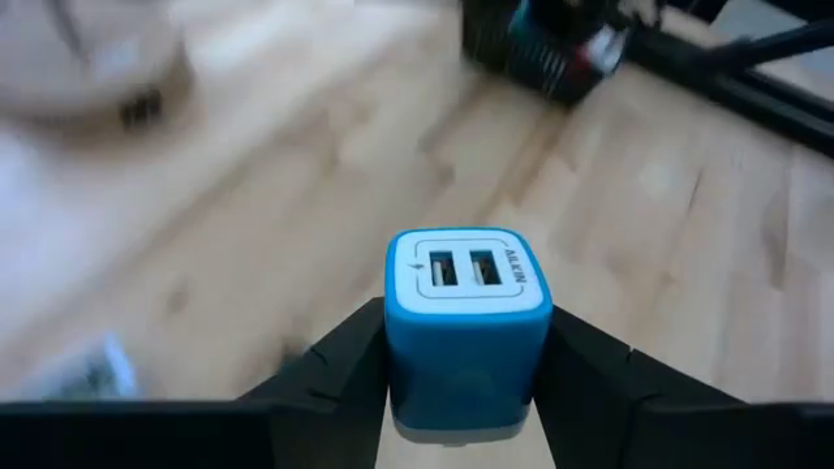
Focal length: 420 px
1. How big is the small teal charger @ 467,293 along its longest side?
roughly 4.7 cm
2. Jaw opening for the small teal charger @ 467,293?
roughly 3.0 cm
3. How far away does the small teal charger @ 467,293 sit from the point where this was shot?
roughly 7.9 cm
